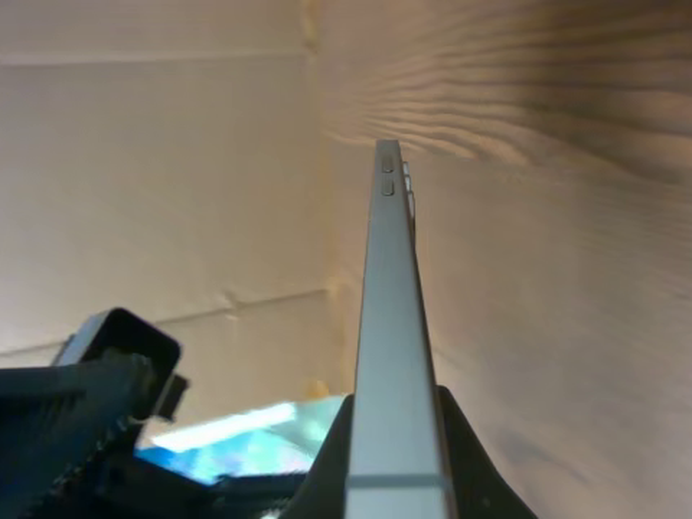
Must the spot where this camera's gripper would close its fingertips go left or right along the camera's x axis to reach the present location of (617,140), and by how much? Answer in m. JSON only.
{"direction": "right", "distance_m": 0.117}

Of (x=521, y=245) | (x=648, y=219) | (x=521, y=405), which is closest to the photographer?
(x=648, y=219)

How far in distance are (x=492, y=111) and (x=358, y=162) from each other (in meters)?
0.30

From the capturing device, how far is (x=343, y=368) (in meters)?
0.87

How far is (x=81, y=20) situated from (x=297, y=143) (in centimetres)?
31.2

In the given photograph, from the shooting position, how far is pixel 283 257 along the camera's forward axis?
78.4cm

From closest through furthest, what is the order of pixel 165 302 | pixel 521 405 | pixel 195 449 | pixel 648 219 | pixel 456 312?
pixel 648 219 → pixel 521 405 → pixel 456 312 → pixel 165 302 → pixel 195 449

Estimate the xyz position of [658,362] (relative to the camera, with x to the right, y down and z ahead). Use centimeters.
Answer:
(14.2, 4.7, 20.2)

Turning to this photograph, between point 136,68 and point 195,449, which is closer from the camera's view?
point 136,68

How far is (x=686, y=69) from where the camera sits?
168 mm

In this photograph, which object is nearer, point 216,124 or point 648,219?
point 648,219

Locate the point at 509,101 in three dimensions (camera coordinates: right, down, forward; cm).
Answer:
(9.9, -9.5, 27.5)

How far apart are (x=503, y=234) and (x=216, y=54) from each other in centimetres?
53.5

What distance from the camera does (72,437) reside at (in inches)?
4.37

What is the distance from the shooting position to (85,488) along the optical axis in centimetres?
17.5

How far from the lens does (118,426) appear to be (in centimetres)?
11.1

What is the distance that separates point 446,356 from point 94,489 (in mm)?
310

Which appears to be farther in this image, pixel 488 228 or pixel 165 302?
pixel 165 302

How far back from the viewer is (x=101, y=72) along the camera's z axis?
63.9 centimetres

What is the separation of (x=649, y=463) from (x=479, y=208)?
18.4 cm

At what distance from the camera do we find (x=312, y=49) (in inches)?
27.53

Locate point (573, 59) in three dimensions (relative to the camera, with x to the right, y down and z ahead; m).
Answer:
(0.112, -0.099, 0.222)

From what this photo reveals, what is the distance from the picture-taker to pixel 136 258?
72.0 centimetres

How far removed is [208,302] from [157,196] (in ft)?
0.59

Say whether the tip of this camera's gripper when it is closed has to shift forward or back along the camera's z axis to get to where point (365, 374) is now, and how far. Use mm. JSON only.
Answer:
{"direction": "back", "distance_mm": 20}

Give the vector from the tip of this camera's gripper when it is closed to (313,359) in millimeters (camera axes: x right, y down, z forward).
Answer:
(-64, 146, 759)

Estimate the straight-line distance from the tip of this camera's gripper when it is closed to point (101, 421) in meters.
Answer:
0.06
